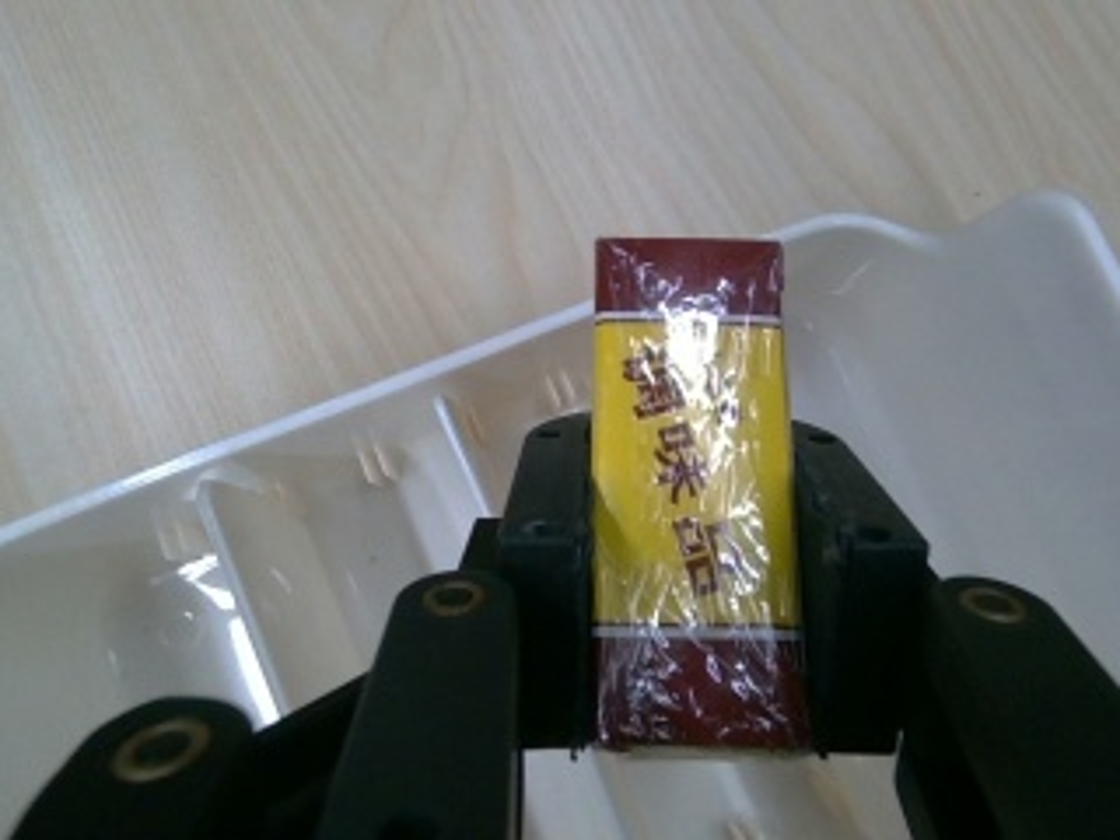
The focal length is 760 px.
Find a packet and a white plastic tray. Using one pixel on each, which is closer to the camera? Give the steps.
Packet: at (698, 642), depth ~ 8.0 cm
White plastic tray: at (208, 579), depth ~ 19.4 cm
Comparison: 8.0 < 19.4
Closer to the camera: packet
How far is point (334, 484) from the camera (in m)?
0.197
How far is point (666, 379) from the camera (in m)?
0.089
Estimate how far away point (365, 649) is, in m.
0.196
